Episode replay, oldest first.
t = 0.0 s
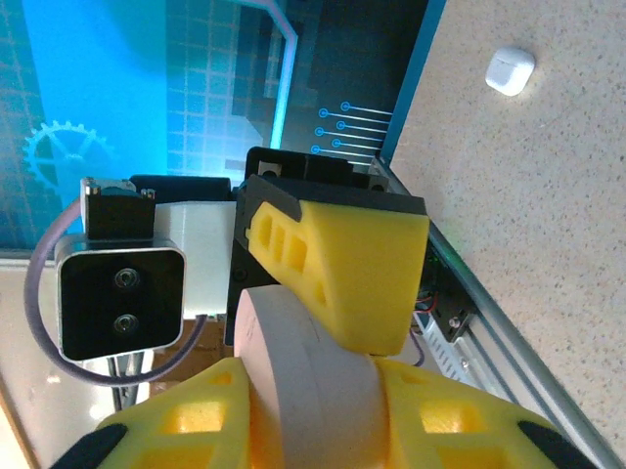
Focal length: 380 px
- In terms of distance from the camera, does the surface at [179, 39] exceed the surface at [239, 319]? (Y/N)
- Y
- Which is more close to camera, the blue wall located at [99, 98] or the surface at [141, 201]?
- the surface at [141, 201]
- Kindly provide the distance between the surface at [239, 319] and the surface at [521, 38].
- 18.8 inches
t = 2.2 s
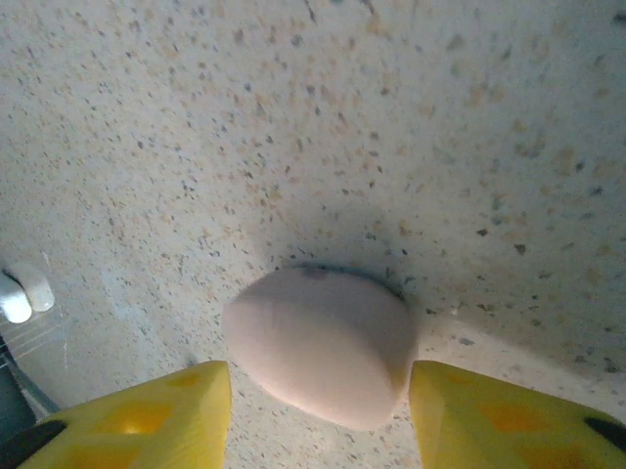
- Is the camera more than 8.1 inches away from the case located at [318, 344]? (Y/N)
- N
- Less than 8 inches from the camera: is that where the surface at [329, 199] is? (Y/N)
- Y
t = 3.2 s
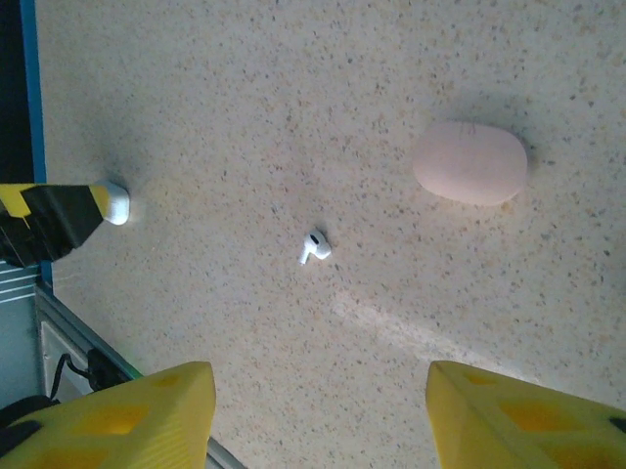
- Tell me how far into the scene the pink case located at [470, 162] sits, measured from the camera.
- 7.7 inches
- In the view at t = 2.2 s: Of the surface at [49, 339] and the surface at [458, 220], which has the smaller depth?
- the surface at [458, 220]
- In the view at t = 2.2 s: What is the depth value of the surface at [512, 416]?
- 2.8 inches
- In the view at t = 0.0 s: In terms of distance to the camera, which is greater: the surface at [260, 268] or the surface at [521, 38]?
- the surface at [521, 38]
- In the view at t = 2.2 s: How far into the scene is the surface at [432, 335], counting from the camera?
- 4.2 inches
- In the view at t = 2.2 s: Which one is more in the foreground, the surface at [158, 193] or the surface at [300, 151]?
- the surface at [300, 151]
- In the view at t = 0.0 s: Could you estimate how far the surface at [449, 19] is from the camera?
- 22.0 inches
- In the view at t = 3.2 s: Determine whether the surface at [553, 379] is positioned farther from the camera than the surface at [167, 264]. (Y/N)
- N
